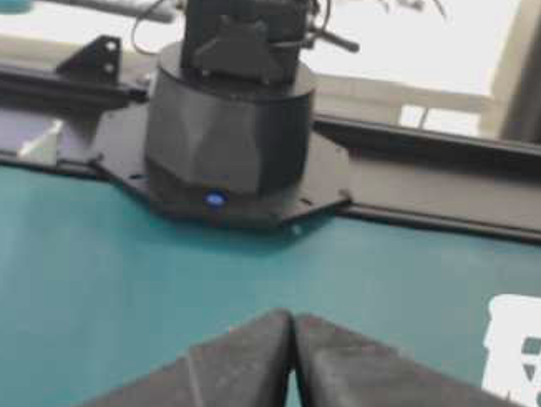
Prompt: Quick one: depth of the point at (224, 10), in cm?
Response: 74.6cm

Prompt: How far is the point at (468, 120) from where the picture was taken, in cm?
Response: 132.2cm

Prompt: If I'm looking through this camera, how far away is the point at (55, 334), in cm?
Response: 63.4cm

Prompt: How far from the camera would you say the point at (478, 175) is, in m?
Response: 0.943m

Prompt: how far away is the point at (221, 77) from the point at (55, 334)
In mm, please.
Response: 237mm

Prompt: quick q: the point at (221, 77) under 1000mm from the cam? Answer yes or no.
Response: yes

